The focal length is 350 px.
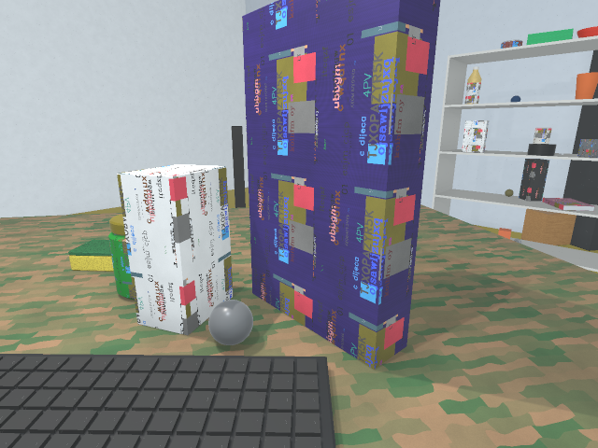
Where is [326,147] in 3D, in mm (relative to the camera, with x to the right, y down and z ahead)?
(24, -67, 299)

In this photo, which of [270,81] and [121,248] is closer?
[270,81]

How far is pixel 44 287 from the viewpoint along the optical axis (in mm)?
457

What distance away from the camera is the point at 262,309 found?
15.88 inches

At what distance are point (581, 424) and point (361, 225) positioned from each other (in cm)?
21.1

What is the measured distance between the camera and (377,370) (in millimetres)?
302

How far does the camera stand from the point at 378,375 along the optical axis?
29.6cm

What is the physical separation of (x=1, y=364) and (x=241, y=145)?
2318 millimetres

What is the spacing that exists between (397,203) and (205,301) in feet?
0.75

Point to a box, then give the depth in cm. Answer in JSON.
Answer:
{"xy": [338, 162], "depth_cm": 29.1}

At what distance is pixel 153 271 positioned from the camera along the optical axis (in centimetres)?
34.5

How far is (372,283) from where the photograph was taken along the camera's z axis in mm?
286

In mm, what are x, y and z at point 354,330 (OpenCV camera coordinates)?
(50, 96, 312)

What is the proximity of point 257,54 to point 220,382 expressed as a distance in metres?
0.30

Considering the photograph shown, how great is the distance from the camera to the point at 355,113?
0.882 feet

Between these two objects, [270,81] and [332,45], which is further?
[270,81]

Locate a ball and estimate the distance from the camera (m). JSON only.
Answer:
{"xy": [231, 322], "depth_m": 0.317}

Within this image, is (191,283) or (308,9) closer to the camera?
(308,9)

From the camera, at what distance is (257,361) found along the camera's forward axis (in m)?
0.29
